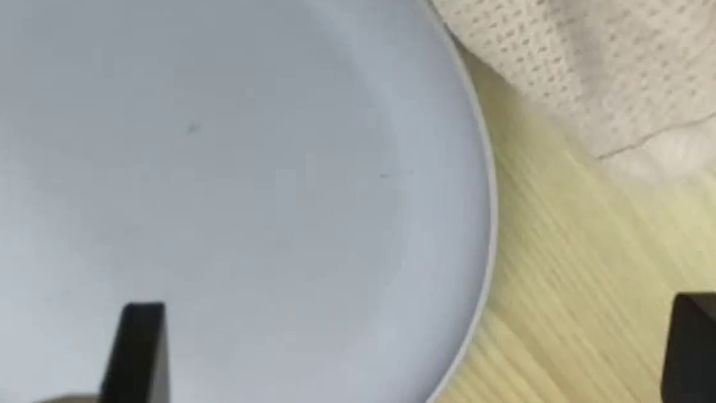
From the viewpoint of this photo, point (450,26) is 11 in away.
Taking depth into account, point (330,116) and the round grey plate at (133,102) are 3 in apart.
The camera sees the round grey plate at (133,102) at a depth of 12 in.
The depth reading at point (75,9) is 12 in.
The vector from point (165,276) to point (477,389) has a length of 5 in.
